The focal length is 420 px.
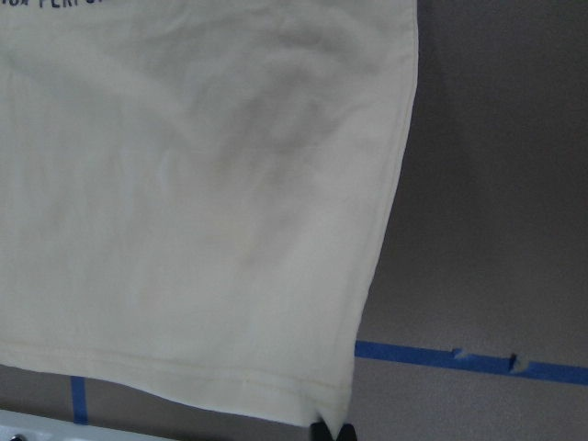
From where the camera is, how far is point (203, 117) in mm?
233

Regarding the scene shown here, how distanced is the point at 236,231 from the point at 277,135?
58 millimetres

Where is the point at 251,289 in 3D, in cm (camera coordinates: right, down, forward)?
(-2.5, 4.0, 23.9)

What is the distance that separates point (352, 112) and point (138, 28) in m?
0.126

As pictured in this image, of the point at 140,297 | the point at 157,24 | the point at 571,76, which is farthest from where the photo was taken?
the point at 140,297

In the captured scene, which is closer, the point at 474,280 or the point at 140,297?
the point at 474,280

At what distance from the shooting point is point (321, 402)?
180mm

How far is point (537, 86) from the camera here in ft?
0.681

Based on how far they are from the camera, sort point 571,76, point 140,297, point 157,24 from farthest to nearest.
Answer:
point 140,297 → point 157,24 → point 571,76

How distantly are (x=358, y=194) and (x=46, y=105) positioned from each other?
187mm

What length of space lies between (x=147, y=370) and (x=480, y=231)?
0.682ft

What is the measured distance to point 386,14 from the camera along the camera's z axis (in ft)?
0.694

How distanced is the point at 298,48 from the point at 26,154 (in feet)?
0.566

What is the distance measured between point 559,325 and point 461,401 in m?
0.067

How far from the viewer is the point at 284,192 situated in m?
0.230

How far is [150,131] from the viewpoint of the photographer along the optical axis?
238 millimetres

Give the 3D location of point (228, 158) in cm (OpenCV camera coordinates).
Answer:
(-3.7, -3.3, 23.4)

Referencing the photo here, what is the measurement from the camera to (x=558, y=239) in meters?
0.217

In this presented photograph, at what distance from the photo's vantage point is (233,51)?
0.227m

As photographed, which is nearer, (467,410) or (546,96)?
(546,96)

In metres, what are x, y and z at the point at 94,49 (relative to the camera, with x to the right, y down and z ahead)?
(-0.113, -0.095, 0.238)

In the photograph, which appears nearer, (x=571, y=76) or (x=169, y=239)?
(x=571, y=76)

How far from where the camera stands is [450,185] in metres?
0.221
